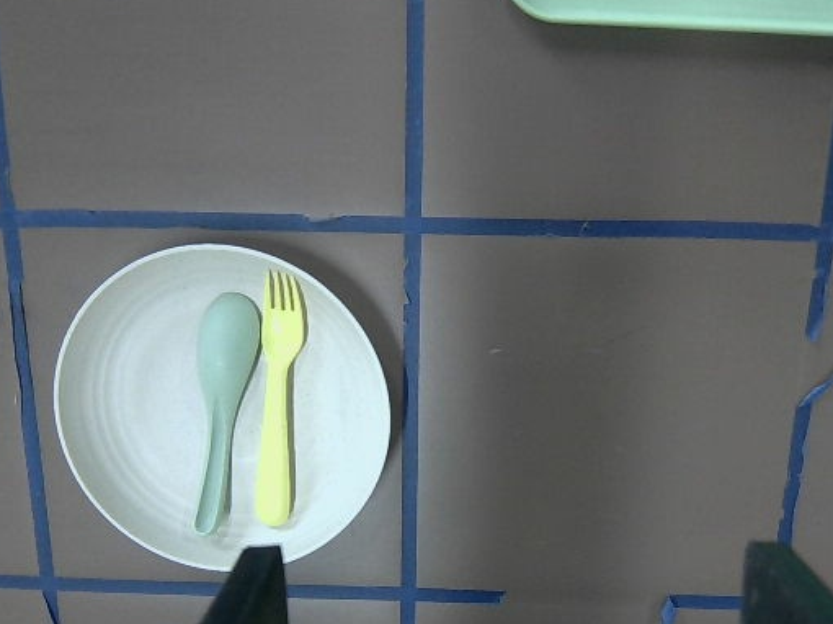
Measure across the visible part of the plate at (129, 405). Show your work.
Real size: about 19.8 cm
Edges: (57, 430), (385, 381)
Apparent size = sqrt((385 - 57)^2 + (430 - 381)^2) = 332 px
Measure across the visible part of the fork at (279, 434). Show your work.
Real size: about 15.6 cm
Edges: (276, 525), (286, 274)
Apparent size = sqrt((286 - 276)^2 + (525 - 274)^2) = 251 px
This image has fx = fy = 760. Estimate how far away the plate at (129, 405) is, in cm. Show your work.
Distance = focal length * real size / apparent size = 760 * 19.8 / 332 = 45.3 cm
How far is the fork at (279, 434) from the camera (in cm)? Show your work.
Distance = focal length * real size / apparent size = 760 * 15.6 / 251 = 47.2 cm
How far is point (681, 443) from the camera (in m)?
0.469
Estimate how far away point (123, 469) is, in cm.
47.5
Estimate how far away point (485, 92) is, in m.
0.424
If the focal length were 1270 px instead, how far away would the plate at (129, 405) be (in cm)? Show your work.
Distance = focal length * real size / apparent size = 1270 * 19.8 / 332 = 75.7 cm
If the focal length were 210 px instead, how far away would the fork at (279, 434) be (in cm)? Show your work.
Distance = focal length * real size / apparent size = 210 * 15.6 / 251 = 13.1 cm
